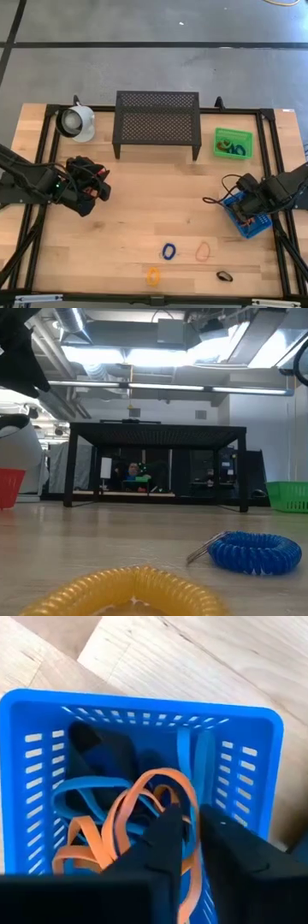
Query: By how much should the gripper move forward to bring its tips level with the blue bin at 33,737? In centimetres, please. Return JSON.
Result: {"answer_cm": 2.5}
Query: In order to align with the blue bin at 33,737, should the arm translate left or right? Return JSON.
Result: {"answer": "left"}
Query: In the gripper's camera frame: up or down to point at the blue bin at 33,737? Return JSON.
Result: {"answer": "up"}
